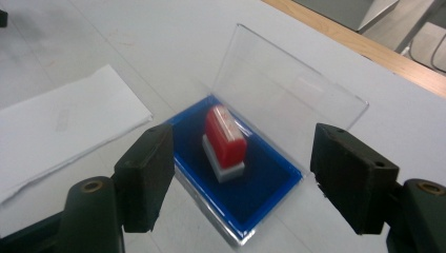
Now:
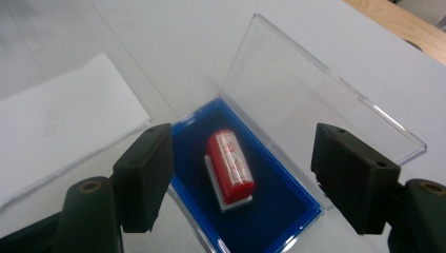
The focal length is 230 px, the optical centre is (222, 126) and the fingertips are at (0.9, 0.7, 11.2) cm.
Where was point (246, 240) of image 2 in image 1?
[241, 203]
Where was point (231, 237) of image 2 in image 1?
[229, 201]
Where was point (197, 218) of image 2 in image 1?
[197, 186]
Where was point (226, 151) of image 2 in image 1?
[221, 121]
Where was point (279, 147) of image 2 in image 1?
[263, 133]
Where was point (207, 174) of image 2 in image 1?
[205, 152]
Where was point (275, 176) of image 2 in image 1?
[261, 152]
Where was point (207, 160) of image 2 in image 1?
[205, 138]
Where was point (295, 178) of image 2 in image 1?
[278, 152]
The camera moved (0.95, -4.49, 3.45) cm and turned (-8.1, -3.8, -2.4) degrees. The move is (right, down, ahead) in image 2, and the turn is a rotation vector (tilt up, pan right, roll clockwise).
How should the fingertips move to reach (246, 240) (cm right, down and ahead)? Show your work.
In image 1: (241, 203)
Lens distortion: small
Without the rotation = (241, 203) rotated by (8.1, 3.8, 2.4) degrees = (253, 170)
Shift in y = 170 - 240 = -70 px
Pixels from centre = 170 - 126 = 44 px
Depth = (focal length × move down - pixels from centre × move ahead) / shift = (230 × (-4.49) - 44 × 3.45) / (-70) = (-1032.7 - 151.8) / (-70) = -1184.5 / (-70) = 16.9 cm
Right of the camera = (x - centre x) × depth / focal length = (246 - 222) × 16.9 / 230 = 1.8 cm
Down from the camera = (y - centre y) × depth / focal length = (240 - 126) × 16.9 / 230 = 8.4 cm
From the fingertips = (right, down, depth) - fingertips = (1.8, 8.4, 16.9) - (0.9, 0.7, 11.2) = (0.9, 7.7, 5.7) cm
Is that point where the fingertips would close? no
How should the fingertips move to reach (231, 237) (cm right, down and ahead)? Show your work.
In image 1: (229, 201)
Lens distortion: small
Without the rotation = (229, 201) rotated by (8.1, 3.8, 2.4) degrees = (241, 167)
Shift in y = 167 - 237 = -70 px
Pixels from centre = 167 - 126 = 41 px
Depth = (focal length × move down - pixels from centre × move ahead) / shift = (230 × (-4.49) - 41 × 3.45) / (-70) = (-1032.7 - 141.45) / (-70) = -1174.15 / (-70) = 16.8 cm
Right of the camera = (x - centre x) × depth / focal length = (231 - 222) × 16.8 / 230 = 0.7 cm
Down from the camera = (y - centre y) × depth / focal length = (237 - 126) × 16.8 / 230 = 8.1 cm
From the fingertips = (right, down, depth) - fingertips = (0.7, 8.1, 16.8) - (0.9, 0.7, 11.2) = (-0.2, 7.4, 5.6) cm
Is that point where the fingertips would close? no
